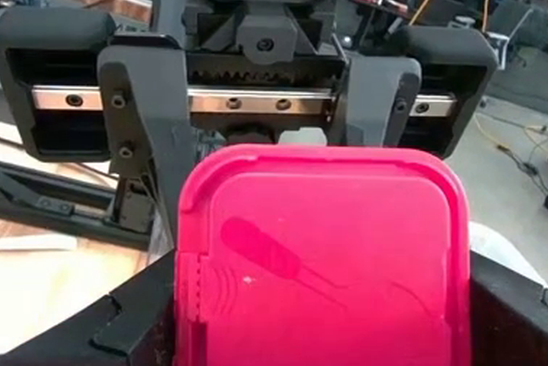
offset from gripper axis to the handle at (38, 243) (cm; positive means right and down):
[-24.7, 17.0]
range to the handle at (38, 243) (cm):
46.8
